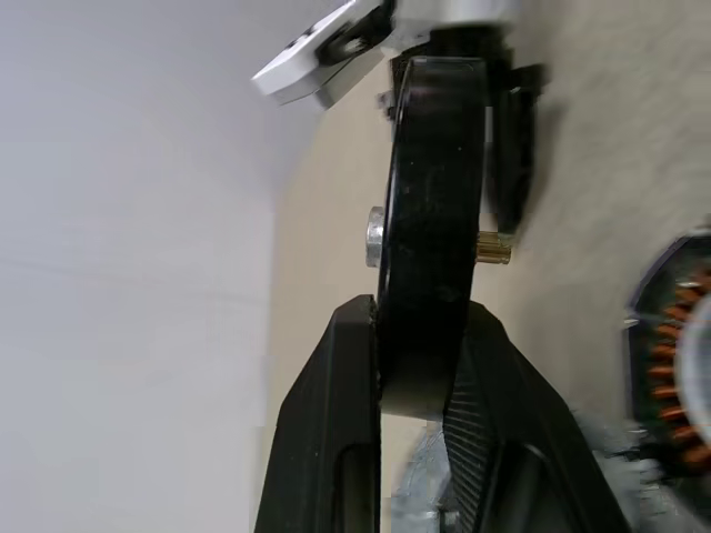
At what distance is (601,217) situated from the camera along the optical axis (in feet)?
0.618

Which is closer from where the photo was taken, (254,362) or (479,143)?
(479,143)

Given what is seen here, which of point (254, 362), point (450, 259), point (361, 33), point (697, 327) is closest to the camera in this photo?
point (450, 259)

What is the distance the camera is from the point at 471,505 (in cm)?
6.8

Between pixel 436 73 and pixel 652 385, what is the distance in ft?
0.385

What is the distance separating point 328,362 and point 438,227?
2.8cm

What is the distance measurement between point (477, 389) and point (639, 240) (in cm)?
14.4

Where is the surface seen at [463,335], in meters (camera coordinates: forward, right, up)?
(0.074, 0.018, -0.011)

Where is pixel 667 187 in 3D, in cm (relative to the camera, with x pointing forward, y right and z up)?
(16.5, 11.9, 3.1)

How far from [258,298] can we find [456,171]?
67.2cm

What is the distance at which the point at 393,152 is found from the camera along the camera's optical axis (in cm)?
7.6

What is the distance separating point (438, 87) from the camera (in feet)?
0.255

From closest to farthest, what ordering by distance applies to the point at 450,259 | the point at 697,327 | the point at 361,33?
the point at 450,259 < the point at 697,327 < the point at 361,33

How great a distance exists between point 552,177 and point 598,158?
0.079 feet

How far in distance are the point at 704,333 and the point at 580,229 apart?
0.085 metres

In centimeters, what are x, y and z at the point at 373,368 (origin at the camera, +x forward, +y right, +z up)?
(6.8, 0.3, -1.5)

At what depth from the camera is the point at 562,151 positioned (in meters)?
0.214

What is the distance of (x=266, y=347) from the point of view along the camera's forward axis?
2.252 ft

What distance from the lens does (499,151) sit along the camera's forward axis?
0.210 m

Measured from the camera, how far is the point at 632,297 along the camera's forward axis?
0.154m

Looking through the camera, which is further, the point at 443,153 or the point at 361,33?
the point at 361,33

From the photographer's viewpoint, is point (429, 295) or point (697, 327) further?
point (697, 327)

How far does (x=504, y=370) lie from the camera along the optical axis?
2.69 inches
